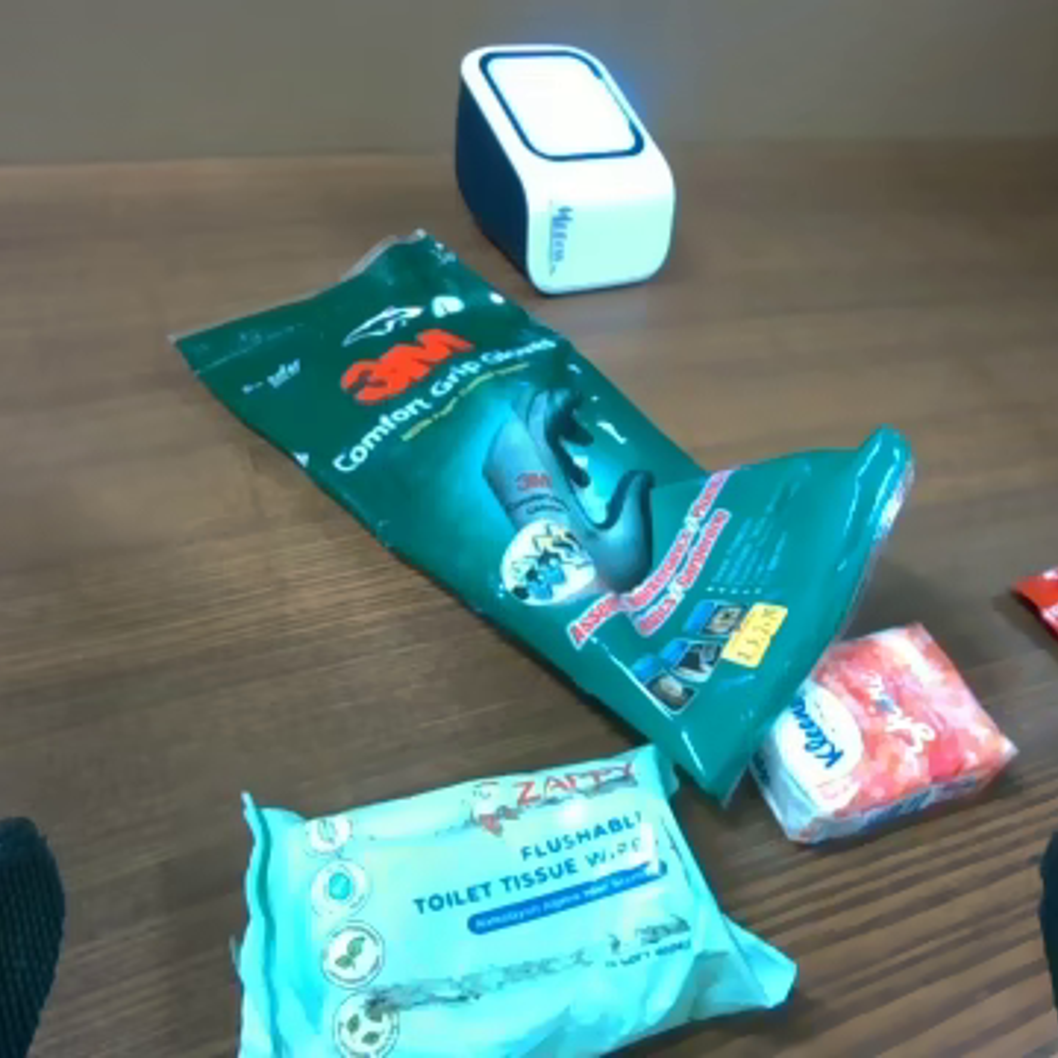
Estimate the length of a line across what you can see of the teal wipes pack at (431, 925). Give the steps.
Actual size ≈ 11.0 cm
Edges: (240, 950), (713, 890)
Size in the image = √((713 − 240)² + (950 − 890)²) = 477 px
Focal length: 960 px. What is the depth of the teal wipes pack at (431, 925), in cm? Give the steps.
Depth = focal length × actual size ÷ size in the image = 960 × 11.0 ÷ 477 = 22.1 cm
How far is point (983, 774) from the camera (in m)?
0.286
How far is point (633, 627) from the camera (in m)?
0.290
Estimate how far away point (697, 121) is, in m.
0.691
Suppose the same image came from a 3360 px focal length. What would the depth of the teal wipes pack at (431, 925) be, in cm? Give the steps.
Depth = focal length × actual size ÷ size in the image = 3360 × 11.0 ÷ 477 = 77.5 cm
